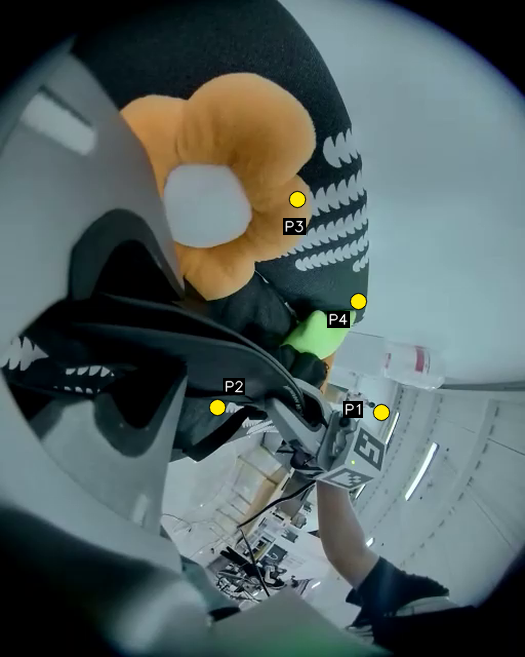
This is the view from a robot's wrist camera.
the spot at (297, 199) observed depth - 15.6cm
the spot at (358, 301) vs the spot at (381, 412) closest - the spot at (358, 301)
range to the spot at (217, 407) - 35.3cm
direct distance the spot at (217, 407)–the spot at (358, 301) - 55.9cm
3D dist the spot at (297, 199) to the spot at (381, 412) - 637.1cm
